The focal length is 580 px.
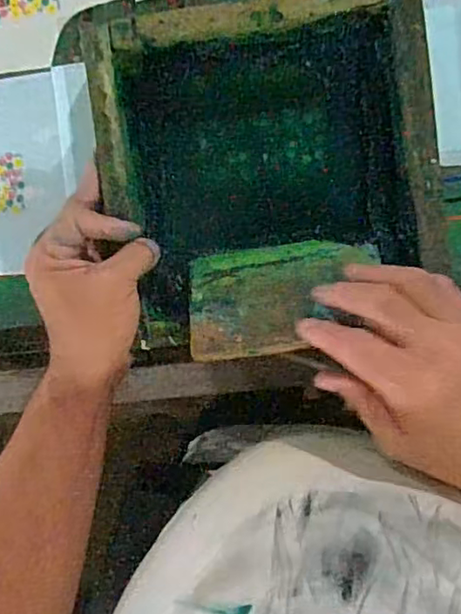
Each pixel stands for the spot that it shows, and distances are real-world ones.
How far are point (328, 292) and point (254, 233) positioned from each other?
116mm

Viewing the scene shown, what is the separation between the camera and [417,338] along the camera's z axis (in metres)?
0.33

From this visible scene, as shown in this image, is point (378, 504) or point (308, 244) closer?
point (378, 504)

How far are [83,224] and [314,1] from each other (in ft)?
0.76

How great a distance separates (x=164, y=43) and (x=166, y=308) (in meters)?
0.20

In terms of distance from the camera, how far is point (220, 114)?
1.494 ft

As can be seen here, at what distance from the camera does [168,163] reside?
45.7cm

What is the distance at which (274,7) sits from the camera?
0.43 metres

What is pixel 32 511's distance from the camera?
0.39 metres

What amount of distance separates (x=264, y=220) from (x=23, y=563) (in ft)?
0.98

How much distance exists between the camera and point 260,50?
441 millimetres

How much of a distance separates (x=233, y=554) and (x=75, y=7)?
447 millimetres

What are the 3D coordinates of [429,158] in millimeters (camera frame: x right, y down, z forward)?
(140, -104, 411)

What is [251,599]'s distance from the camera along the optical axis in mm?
299

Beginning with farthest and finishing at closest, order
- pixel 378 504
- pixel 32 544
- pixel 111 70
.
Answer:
pixel 111 70
pixel 32 544
pixel 378 504

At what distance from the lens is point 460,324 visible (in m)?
0.34

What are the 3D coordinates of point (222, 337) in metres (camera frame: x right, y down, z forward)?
(-0.005, 0.022, 0.416)

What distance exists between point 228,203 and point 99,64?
14.4cm

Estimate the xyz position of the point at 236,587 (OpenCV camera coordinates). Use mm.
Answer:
(3, 147, 305)

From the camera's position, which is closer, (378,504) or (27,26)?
(378,504)

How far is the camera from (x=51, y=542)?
1.300ft

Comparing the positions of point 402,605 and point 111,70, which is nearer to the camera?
point 402,605

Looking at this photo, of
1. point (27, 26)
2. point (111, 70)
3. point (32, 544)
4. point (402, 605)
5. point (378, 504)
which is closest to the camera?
point (402, 605)
